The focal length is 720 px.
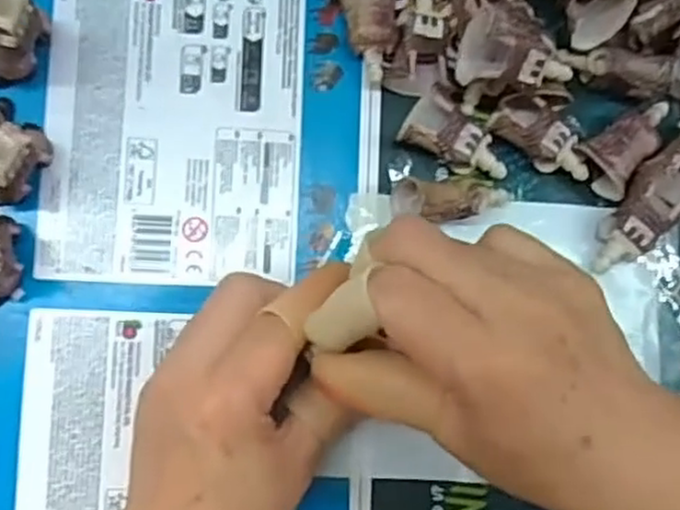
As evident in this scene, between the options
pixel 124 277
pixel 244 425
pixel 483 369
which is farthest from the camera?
pixel 124 277

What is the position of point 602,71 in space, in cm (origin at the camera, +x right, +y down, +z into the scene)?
(11.5, -8.1, 32.6)

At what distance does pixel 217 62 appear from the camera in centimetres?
31.7

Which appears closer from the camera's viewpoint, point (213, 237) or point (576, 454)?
point (576, 454)

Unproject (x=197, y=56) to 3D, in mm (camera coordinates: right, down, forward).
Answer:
(-64, -88, 316)

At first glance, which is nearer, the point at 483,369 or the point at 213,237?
the point at 483,369

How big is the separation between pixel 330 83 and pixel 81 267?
5.33 inches

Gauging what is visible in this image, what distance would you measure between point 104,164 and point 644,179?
0.237m

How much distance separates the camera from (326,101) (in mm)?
323

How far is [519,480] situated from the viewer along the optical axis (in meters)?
0.233

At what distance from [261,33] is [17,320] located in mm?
163

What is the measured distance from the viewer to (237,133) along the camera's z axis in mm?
316

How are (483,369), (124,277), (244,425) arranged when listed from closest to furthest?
(483,369) → (244,425) → (124,277)

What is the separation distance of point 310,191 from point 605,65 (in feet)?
0.463

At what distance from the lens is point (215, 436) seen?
0.792 ft

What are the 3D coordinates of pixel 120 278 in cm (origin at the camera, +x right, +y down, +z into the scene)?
(-9.4, 1.0, 30.2)

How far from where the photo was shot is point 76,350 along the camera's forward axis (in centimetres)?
29.6

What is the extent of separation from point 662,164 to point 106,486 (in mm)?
276

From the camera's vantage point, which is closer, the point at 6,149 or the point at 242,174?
the point at 6,149

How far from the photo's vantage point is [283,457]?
25.9 cm

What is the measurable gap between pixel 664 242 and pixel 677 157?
3.9cm

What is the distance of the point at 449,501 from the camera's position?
315mm

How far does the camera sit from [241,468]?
24.5 centimetres
